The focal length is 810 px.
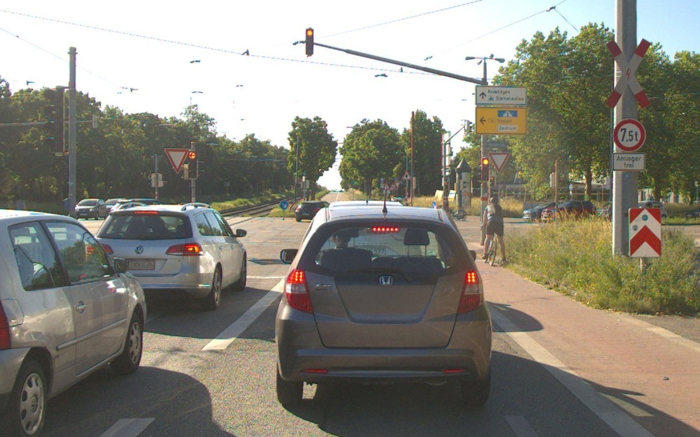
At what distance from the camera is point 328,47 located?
2733cm

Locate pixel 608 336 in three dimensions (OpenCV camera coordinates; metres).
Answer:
(3.15, 1.37, 9.70)

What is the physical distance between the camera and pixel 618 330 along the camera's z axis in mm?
10136

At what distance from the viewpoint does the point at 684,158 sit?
76.9 meters

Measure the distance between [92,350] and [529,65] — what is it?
73027mm

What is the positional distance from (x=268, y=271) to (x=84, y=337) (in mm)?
12797

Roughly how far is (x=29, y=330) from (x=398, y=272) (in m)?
3.30

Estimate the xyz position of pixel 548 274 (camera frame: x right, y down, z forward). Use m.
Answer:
(4.14, 1.10, 16.58)

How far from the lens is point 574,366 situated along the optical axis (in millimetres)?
7800

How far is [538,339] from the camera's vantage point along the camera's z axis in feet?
30.7

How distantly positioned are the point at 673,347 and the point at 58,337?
21.4 feet

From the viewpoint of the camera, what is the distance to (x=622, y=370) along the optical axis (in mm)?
7588

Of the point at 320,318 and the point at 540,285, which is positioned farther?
the point at 540,285

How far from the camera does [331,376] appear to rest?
5.83 m

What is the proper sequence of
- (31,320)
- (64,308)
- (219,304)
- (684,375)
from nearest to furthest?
(31,320)
(64,308)
(684,375)
(219,304)

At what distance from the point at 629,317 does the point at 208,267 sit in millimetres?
6007

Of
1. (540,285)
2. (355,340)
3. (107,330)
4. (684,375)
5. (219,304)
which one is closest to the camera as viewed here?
(355,340)

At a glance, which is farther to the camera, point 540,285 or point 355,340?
point 540,285

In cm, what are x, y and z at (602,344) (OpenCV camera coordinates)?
(287, 137, 903)

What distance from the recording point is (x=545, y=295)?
14.1 meters

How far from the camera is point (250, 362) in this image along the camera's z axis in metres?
7.98

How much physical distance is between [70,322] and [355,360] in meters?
1.96

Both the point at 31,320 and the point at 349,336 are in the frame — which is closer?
the point at 31,320
